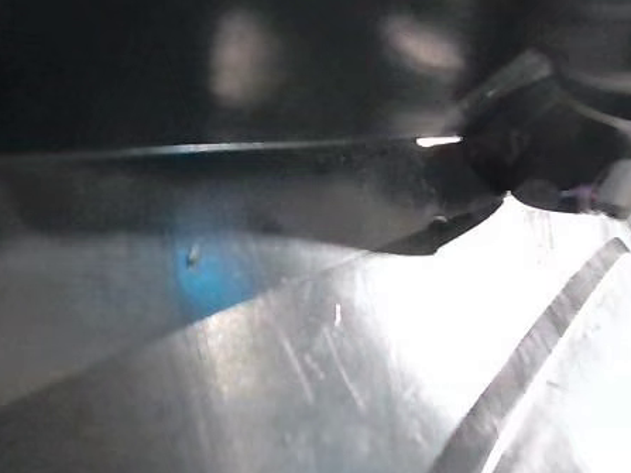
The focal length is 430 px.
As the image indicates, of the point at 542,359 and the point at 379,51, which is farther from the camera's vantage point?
the point at 542,359

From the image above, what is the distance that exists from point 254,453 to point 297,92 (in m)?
0.052

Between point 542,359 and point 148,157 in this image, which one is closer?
point 148,157

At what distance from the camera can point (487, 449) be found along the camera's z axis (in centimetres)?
8.3

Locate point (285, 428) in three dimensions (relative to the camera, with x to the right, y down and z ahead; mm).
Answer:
(-4, 28, 64)

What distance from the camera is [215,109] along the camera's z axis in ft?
0.209

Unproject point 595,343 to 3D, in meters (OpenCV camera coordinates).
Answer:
(0.078, 0.030, 0.114)

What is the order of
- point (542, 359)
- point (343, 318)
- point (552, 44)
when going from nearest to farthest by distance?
point (552, 44), point (343, 318), point (542, 359)

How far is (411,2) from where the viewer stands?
2.01 inches

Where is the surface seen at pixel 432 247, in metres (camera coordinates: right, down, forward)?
(0.025, 0.003, 0.087)

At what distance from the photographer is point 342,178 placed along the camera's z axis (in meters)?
0.078

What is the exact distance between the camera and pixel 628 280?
129 millimetres

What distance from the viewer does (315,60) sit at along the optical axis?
0.060 m

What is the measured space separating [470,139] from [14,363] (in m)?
0.079

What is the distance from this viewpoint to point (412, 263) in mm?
84

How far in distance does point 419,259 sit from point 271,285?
33 millimetres

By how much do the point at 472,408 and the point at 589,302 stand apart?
0.195 feet

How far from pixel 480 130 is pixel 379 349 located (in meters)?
0.045

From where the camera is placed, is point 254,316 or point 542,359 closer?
point 254,316

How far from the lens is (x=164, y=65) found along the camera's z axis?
0.180ft

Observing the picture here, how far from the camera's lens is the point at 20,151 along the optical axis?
5.5 centimetres

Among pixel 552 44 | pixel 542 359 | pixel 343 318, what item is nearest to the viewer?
pixel 552 44

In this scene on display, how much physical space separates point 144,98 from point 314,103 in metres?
0.025
